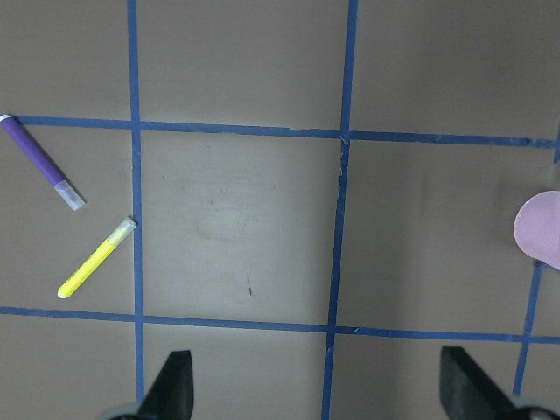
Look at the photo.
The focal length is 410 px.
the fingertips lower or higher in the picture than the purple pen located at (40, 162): lower
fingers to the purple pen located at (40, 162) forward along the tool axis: 31.6 cm
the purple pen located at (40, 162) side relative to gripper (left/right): left
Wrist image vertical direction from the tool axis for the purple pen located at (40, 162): up
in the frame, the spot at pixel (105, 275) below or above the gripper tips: above
